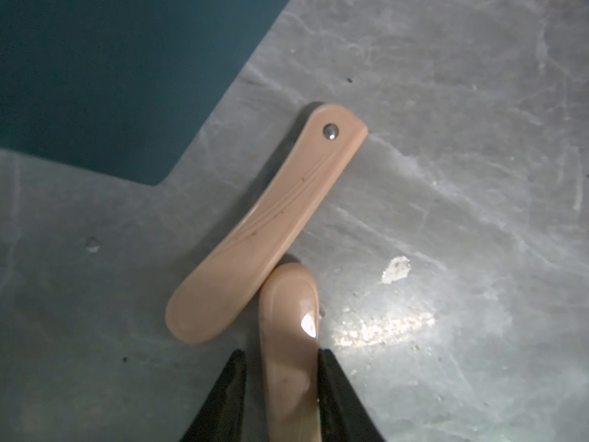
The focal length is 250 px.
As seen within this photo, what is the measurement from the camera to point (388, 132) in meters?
0.10

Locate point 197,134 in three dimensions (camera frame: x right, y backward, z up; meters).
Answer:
(-0.036, -0.090, 0.029)

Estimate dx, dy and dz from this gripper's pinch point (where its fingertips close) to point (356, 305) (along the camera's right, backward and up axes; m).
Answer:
(0.027, -0.002, 0.020)

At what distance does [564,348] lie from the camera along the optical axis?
0.349ft

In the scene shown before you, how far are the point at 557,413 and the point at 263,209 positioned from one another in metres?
0.14

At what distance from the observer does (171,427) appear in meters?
0.09

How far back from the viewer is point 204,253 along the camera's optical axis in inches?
3.53

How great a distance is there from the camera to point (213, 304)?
82 millimetres

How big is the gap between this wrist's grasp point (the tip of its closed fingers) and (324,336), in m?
0.02

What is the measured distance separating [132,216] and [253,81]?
0.07 meters

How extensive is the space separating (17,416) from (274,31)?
161 mm

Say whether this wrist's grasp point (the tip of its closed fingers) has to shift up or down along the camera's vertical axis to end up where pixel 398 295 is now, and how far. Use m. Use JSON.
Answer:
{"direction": "up", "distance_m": 0.024}

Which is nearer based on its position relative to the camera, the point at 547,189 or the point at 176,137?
the point at 176,137

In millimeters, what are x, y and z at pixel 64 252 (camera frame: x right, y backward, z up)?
(-82, -85, -11)

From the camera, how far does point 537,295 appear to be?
106mm

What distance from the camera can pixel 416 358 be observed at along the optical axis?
9.9 cm

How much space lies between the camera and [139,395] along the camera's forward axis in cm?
8.7

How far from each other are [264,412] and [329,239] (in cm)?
6.4

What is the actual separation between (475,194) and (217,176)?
0.10 m

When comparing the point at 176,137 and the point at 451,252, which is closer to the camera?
the point at 176,137

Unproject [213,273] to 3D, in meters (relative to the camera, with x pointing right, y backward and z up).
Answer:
(-0.028, -0.082, -0.017)

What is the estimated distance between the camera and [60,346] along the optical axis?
8.4cm

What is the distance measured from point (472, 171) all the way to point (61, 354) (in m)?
0.17

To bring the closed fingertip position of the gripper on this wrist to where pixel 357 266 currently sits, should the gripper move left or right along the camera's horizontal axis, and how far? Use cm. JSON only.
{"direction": "right", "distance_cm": 2.8}

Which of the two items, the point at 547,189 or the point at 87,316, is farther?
the point at 547,189
